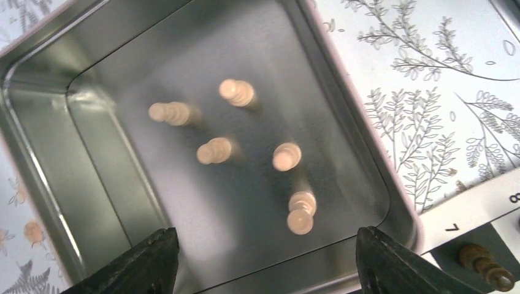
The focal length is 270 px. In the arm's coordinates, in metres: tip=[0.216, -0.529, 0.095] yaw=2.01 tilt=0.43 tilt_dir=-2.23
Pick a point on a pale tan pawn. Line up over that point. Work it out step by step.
Pale tan pawn: at (302, 202)
Where the gripper would land: (290, 192)
Error right in the image ≈ 0.008 m
Error up in the image ≈ -0.005 m
Image right, in the arm's axes = (cos(yaw), sin(yaw)) = (cos(2.01), sin(2.01)) = (-0.425, 0.905)
Image up, in the arm's axes = (-sin(yaw), cos(yaw)) = (-0.905, -0.425)
Move = error right × image right + error up × image up = 0.008 × (-0.425, 0.905) + (-0.005) × (-0.905, -0.425) = (0.001, 0.009) m
New position = tip + move = (0.216, -0.529) + (0.001, 0.009) = (0.217, -0.520) m
Distance to move = √(0.001² + 0.009²) = 0.009 m
Lined up already (within 0.02 m)? 0.009 < 0.02, so yes
